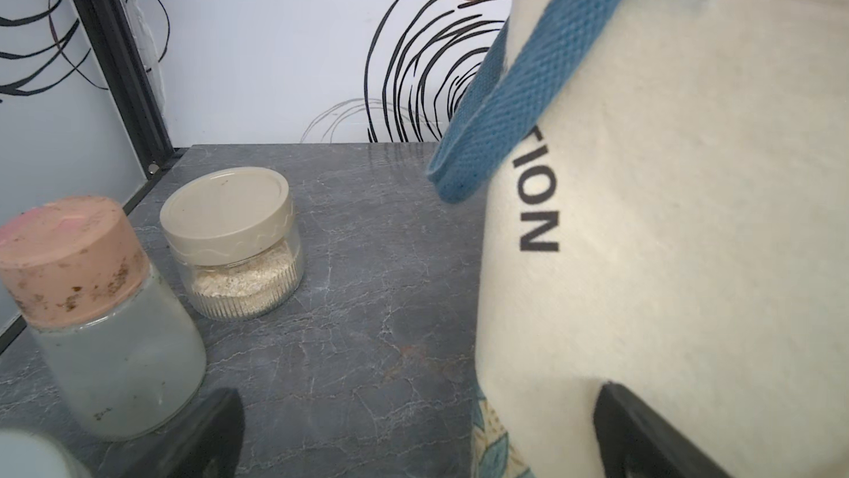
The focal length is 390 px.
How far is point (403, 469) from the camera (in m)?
0.197
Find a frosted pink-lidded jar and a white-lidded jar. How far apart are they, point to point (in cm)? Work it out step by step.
Frosted pink-lidded jar: pixel (116, 336), depth ≈ 17.9 cm
White-lidded jar: pixel (227, 216), depth ≈ 24.4 cm
Difference across the image ≈ 5.1 cm
Depth difference = 24.4 - 17.9 = 6.5 cm
Distance = sqrt(difference across the image^2 + depth difference^2) = sqrt(5.1^2 + 6.5^2) = 8.3 cm
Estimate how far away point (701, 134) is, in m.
0.086
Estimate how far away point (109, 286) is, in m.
0.173
